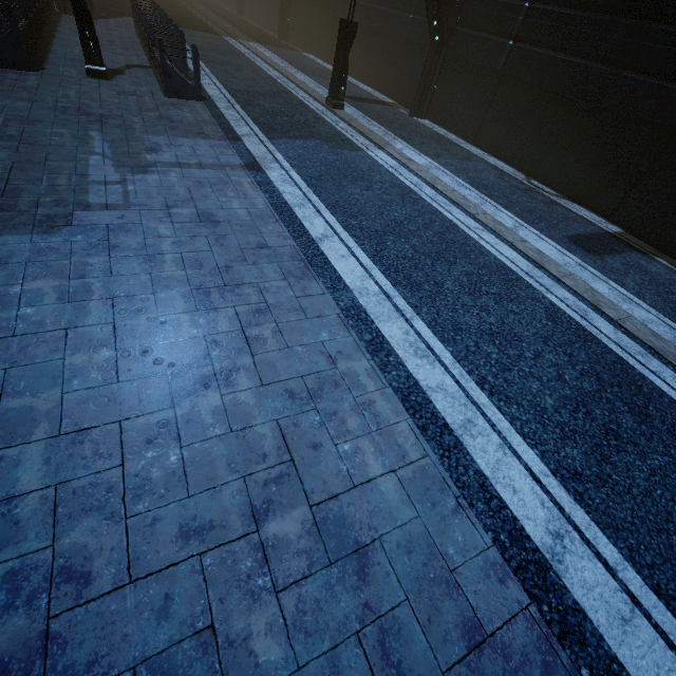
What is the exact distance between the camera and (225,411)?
10.3 feet

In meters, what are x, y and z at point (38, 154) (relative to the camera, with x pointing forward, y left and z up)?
(5.81, 5.15, 3.15)

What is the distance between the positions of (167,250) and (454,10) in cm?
1474

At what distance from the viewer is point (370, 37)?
17.5 metres

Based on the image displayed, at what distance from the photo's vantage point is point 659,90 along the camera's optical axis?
27.2ft

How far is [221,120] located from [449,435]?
9841 millimetres

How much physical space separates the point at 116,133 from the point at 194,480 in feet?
25.7

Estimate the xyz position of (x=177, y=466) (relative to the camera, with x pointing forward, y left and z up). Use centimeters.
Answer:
(272, 129, -103)

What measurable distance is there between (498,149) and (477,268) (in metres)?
9.14

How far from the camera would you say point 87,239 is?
14.7 feet

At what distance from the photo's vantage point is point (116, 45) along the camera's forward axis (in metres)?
12.9

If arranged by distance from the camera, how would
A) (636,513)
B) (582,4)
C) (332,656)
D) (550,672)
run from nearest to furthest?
(332,656), (550,672), (636,513), (582,4)

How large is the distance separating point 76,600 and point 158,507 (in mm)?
621

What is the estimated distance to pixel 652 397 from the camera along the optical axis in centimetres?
455

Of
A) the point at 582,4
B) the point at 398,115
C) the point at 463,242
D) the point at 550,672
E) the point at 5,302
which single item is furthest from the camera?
the point at 398,115

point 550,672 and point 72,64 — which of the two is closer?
point 550,672

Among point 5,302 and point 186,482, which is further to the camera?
point 5,302

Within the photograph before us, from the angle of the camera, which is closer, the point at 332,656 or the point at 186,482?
the point at 332,656

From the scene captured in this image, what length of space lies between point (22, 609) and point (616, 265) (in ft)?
33.9

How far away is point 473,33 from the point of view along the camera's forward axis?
1227cm

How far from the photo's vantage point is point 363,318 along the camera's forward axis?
450cm

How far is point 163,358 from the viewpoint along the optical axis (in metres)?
3.42

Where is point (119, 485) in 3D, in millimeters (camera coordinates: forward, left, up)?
(2547, 1644, -1110)
